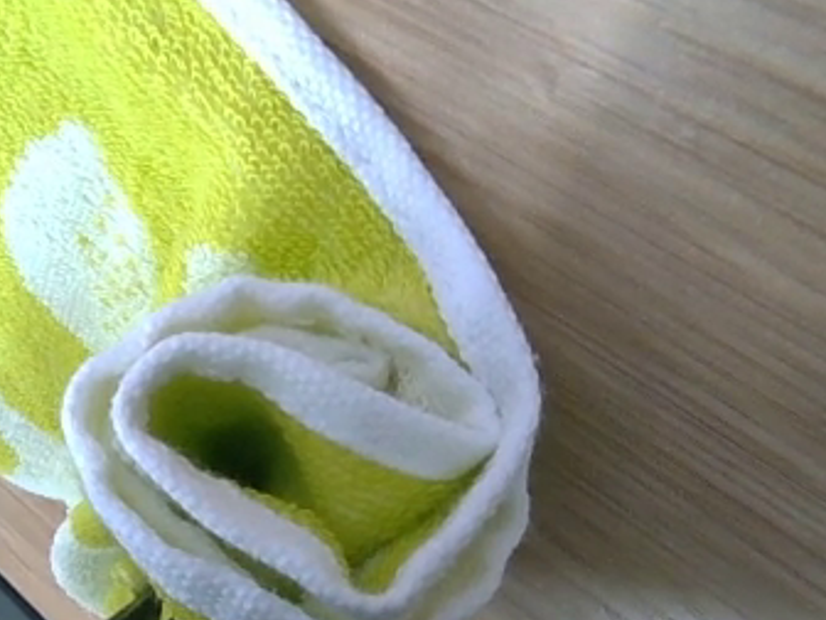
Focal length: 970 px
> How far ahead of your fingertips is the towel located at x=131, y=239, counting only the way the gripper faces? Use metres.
0.032 m
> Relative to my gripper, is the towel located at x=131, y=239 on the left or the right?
left
